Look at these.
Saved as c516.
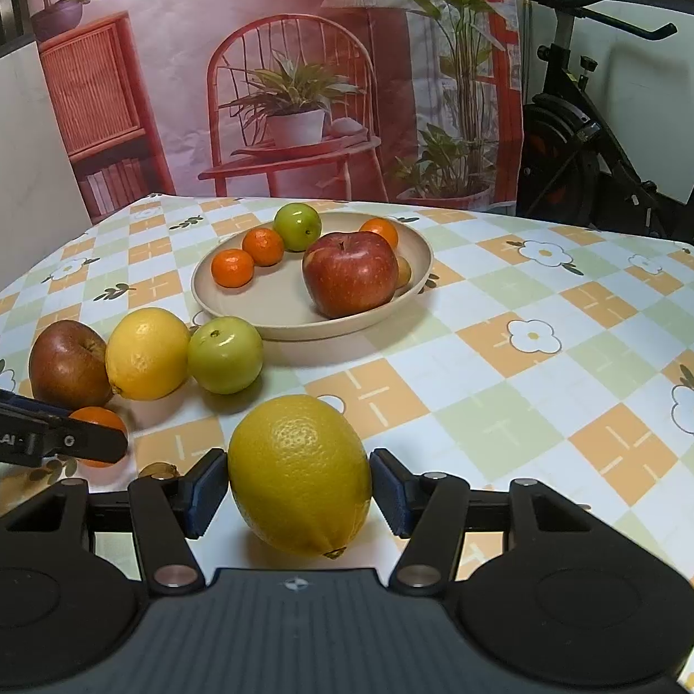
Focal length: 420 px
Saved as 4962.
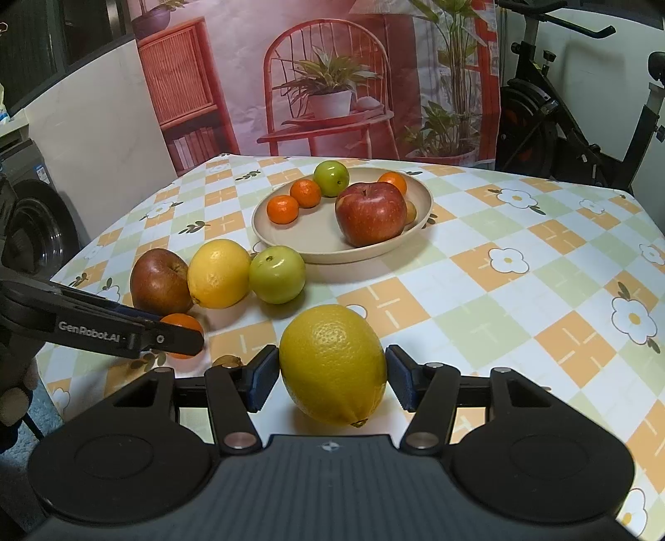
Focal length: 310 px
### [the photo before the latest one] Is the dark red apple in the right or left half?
Left

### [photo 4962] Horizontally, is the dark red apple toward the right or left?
Left

